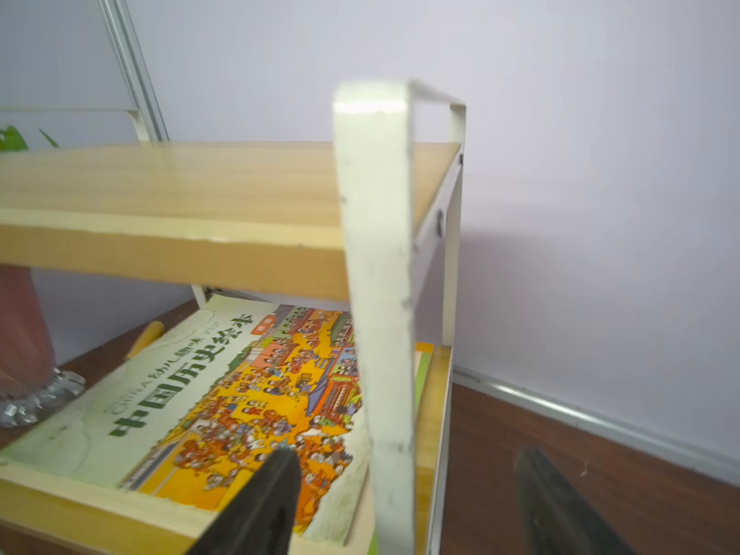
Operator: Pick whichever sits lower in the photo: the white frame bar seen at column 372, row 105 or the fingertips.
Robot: The fingertips
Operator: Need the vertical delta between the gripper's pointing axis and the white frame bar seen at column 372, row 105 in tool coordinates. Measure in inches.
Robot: Up: 3.5 in
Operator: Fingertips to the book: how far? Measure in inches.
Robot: About 8.2 in
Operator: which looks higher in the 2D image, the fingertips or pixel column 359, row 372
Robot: Pixel column 359, row 372
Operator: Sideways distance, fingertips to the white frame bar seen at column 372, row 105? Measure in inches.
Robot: Left: 0.1 in
